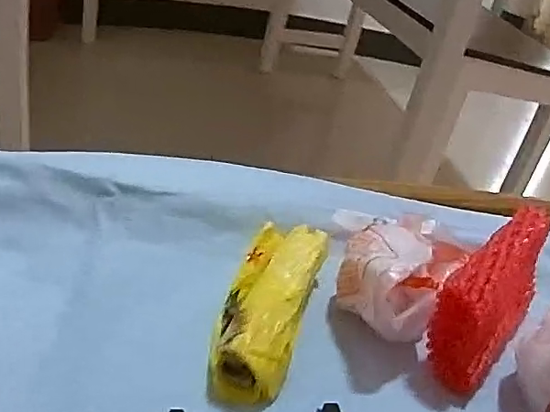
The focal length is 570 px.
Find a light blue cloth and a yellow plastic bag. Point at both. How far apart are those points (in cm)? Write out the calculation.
Light blue cloth: pixel (28, 314), depth: about 22.5 cm
Yellow plastic bag: pixel (268, 298), depth: about 23.2 cm
Difference in the image plane: about 10.1 cm
Depth difference = 23.2 - 22.5 = 0.7 cm
Distance = sqrt(difference in the image plane^2 + depth difference^2) = sqrt(10.1^2 + 0.7^2) = 10.1 cm
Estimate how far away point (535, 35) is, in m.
2.949
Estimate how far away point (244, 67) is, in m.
1.635
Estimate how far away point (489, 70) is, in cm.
79.7
